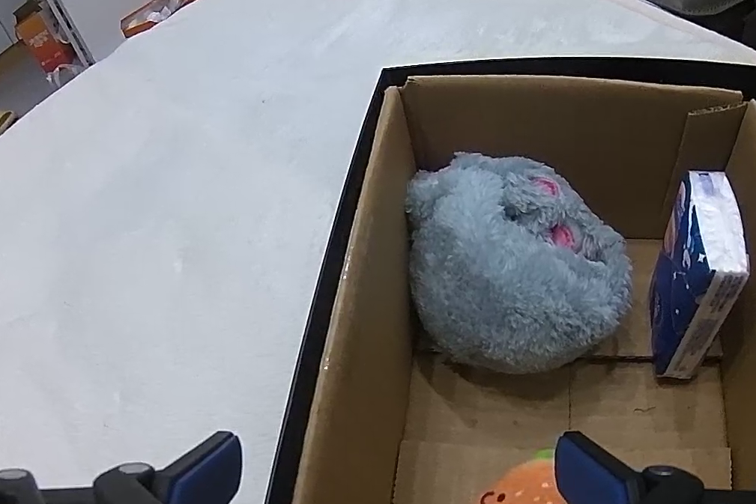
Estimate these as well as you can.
Should the cardboard box seen at (x=408, y=433) go down or up in the frame in order to reach the blue tissue pack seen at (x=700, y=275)? Answer in JSON.
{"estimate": "up"}
Is the width of the grey plush toy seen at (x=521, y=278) larger than 5 centimetres? Answer in JSON.
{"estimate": true}
Keeping the blue tissue pack where it is, which way must the cardboard box seen at (x=408, y=433) be moved to reach it, right or left? Answer in JSON.
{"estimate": "right"}
To reach the cardboard box seen at (x=408, y=433), which vertical direction in the picture must the grey plush toy travel? Answer in JSON.
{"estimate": "down"}
For the grey plush toy, the stationary target, which direction must the blue tissue pack be moved horizontally in the image? Answer in JSON.
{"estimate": "left"}
